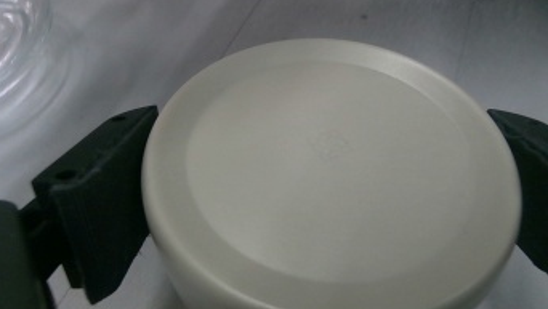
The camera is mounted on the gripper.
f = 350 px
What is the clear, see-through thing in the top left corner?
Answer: It looks like part of a clear glass or plastic item with a rounded edge.
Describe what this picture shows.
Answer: A round off-white object, like a lid or the base of a container, sits between two dark gripper jaws above a pale grey surface, with part of a clear item in the top left corner.
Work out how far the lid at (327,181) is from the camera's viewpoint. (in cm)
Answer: It's 7.2 cm away.
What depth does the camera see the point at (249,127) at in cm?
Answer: I'd say 8.1 cm.
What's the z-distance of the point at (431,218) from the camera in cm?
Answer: The point at (431,218) sits about 6.6 cm away.
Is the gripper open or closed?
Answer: The gripper's jaws are open, with one on either side of a round object.
